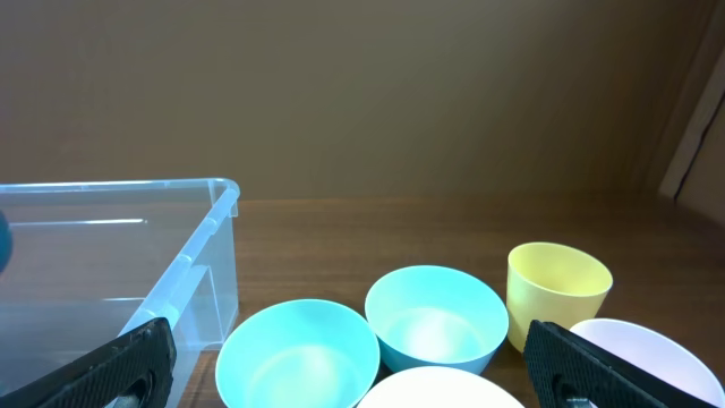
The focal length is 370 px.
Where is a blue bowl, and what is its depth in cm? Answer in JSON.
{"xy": [298, 360], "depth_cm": 31.7}
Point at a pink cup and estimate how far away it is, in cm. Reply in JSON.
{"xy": [638, 345], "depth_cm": 23.9}
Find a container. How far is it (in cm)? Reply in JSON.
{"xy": [121, 260], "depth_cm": 36.9}
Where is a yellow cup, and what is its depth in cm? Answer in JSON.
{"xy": [560, 279], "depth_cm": 33.8}
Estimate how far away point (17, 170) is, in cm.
59.3
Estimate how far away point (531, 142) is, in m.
0.62
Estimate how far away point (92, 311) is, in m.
0.38
